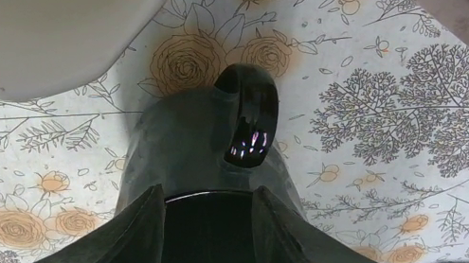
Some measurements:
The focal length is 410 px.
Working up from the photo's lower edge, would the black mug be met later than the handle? no
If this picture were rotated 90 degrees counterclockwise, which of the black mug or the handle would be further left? the handle
